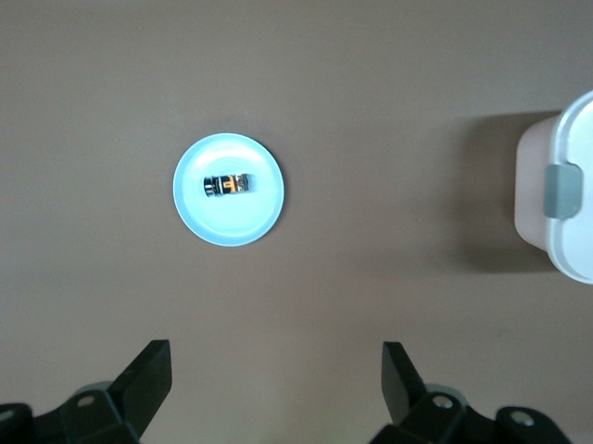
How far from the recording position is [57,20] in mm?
576

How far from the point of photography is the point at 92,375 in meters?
0.68

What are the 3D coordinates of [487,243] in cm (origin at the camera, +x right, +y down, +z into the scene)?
(31.2, 2.9, 59.1)

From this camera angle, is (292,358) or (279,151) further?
(292,358)

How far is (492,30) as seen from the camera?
537 mm

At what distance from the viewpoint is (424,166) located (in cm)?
57.7

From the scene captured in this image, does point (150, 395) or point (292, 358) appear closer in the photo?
point (150, 395)

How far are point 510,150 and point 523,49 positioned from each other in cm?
15.0

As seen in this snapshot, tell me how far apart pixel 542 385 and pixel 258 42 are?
755 millimetres

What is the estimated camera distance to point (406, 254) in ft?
1.98

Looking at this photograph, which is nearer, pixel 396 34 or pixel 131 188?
pixel 396 34

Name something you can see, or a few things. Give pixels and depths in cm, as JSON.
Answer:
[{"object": "light blue plate", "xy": [222, 222], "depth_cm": 60.6}, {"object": "white box", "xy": [567, 199], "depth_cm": 42.3}, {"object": "orange switch", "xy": [229, 185], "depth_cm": 56.6}]

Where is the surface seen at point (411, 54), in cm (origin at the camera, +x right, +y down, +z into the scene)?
(17.3, -26.5, 55.0)

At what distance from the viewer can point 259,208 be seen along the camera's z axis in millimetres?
596

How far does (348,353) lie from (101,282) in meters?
0.46

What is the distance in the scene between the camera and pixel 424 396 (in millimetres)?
110

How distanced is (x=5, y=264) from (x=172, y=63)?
478mm

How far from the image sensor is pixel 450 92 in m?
0.56
